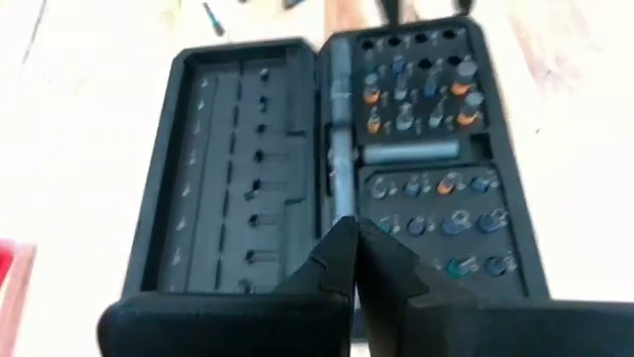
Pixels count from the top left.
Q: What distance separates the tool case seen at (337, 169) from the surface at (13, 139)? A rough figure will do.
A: 9 inches
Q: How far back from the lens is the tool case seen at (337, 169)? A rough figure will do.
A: 6 inches
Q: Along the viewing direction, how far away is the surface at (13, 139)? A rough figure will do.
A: 9 inches
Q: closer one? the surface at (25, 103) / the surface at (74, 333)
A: The surface at (74, 333)
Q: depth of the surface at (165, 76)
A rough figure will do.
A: 9 inches
